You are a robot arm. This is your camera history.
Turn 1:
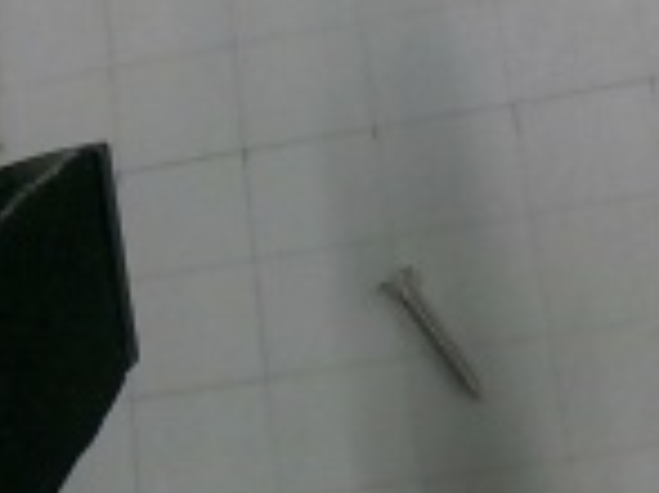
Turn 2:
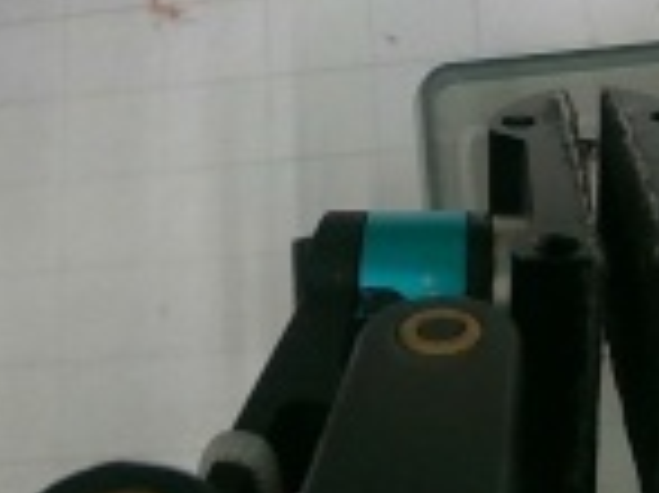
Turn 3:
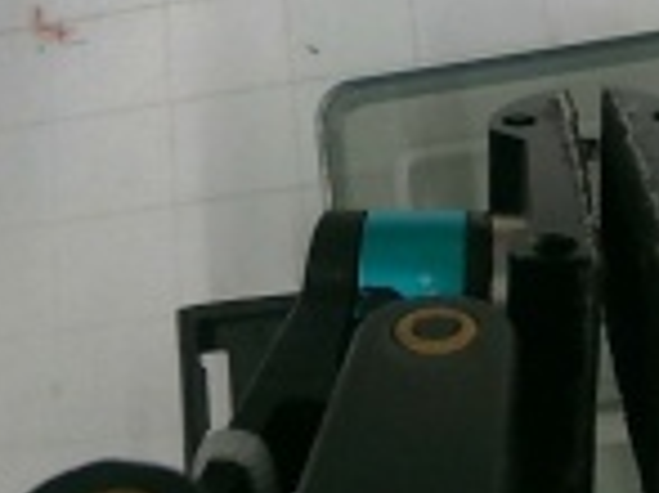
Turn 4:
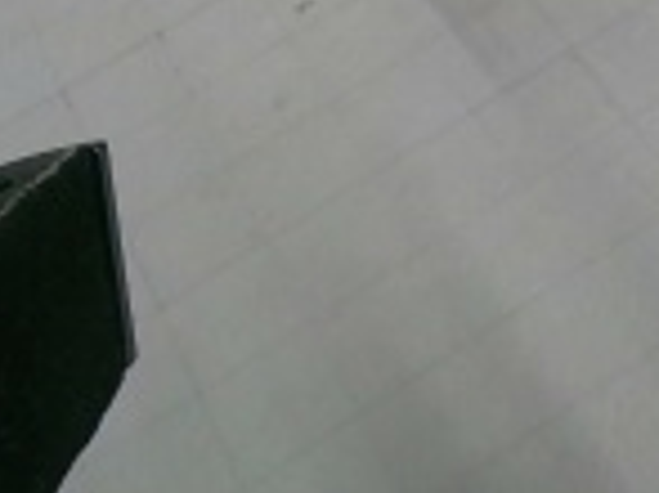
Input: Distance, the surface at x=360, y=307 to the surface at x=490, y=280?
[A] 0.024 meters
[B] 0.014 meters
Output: [A] 0.024 meters
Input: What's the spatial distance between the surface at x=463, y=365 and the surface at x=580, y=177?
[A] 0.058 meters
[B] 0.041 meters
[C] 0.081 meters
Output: [B] 0.041 meters
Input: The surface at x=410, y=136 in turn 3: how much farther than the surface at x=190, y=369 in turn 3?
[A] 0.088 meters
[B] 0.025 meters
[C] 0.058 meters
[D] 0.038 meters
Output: [B] 0.025 meters
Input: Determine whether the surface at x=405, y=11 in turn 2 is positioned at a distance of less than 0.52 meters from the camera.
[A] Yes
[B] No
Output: [A] Yes
